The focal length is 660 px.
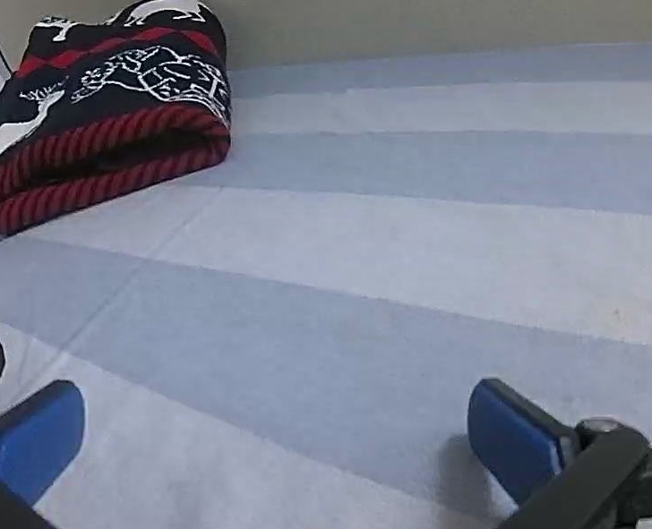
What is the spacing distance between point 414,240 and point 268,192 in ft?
0.294

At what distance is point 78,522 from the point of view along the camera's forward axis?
6.95 inches

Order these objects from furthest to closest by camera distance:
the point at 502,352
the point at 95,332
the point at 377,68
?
the point at 377,68 → the point at 95,332 → the point at 502,352

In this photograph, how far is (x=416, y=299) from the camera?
0.692 feet

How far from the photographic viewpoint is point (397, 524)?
5.81 inches

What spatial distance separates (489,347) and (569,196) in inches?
2.86

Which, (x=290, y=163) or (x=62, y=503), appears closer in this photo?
(x=62, y=503)

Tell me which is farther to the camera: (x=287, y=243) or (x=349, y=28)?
(x=349, y=28)

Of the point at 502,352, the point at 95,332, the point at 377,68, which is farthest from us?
the point at 377,68

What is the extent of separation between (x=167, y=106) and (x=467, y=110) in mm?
142

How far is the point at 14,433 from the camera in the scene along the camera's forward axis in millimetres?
95

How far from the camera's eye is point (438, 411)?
0.172 meters

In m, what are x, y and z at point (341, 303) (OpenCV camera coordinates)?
(0.005, 0.013, 0.221)

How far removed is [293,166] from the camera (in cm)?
31.1

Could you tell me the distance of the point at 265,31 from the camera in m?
0.424

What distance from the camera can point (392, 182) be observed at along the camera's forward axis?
27.2 cm

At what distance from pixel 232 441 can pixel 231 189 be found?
6.10 inches

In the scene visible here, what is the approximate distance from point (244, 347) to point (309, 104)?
18.6cm

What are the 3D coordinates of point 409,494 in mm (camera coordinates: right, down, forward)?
(21, 56, 154)

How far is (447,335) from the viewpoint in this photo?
0.193m

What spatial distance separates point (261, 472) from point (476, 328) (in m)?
0.073

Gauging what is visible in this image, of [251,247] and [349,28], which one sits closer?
[251,247]

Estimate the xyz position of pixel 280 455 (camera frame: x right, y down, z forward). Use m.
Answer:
(-0.012, 0.053, 0.178)
